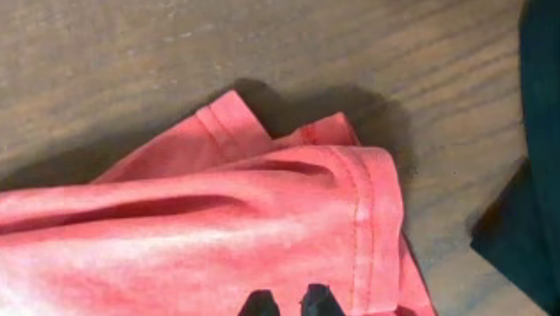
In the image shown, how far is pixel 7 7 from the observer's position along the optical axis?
0.258m

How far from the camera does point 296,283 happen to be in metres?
0.223

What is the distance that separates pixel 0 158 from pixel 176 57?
93 mm

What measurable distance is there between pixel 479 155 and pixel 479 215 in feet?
0.076

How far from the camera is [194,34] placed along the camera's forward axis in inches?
9.54

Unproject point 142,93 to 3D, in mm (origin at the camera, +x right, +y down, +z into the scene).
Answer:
(-59, -28, 247)

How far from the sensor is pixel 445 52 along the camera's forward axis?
0.735 ft

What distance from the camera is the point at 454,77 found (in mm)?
223

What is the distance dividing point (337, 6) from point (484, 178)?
0.089 m

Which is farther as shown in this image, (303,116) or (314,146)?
(303,116)

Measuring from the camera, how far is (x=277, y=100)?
0.236m

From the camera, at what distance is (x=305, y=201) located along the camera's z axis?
213 millimetres

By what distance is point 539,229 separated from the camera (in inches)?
8.25

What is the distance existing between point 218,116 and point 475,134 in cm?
10.2

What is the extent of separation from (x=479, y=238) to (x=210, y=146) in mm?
111

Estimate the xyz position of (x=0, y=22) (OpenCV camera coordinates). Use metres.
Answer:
(-0.127, -0.062, 0.258)

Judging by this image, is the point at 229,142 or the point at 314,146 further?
the point at 229,142

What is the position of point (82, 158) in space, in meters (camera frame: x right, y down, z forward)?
(-0.086, 0.000, 0.252)

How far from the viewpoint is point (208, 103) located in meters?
0.242
